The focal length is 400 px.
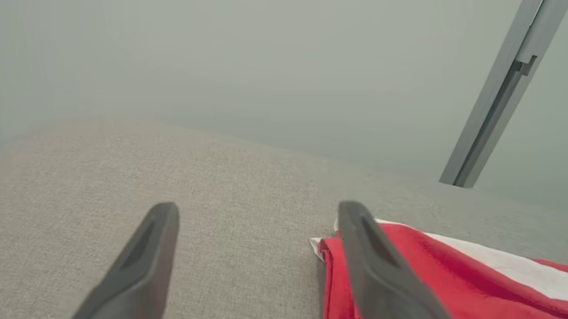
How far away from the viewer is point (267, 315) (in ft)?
0.782

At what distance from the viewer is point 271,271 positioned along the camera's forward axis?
0.273 metres

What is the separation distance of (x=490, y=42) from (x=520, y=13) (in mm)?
62

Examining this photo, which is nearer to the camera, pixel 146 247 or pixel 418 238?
pixel 146 247

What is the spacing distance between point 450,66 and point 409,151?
16.4 cm

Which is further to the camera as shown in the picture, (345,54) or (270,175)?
(345,54)

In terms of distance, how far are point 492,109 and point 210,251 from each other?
65.9 cm

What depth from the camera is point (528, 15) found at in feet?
2.251

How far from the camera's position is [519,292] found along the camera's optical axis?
0.267m

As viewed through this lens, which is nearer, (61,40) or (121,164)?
(121,164)

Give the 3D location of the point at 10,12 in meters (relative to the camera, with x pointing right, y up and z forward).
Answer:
(-0.522, 0.282, 0.747)

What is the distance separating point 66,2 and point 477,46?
73.5 cm

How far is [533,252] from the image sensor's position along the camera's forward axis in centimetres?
36.5

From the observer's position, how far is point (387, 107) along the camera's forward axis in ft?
2.447

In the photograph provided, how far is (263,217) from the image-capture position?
32.9cm

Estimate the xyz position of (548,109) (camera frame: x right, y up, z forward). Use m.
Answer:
(0.471, 0.089, 0.730)

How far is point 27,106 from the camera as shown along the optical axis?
0.830m

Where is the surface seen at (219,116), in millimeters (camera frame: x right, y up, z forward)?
(-125, 82, 781)

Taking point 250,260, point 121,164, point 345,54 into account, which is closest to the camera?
point 250,260

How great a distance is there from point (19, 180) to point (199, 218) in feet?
0.520

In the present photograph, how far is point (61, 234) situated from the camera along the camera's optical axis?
268 millimetres

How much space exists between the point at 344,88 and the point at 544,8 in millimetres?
348

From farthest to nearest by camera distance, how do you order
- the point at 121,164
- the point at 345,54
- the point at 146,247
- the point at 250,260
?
the point at 345,54 → the point at 121,164 → the point at 250,260 → the point at 146,247
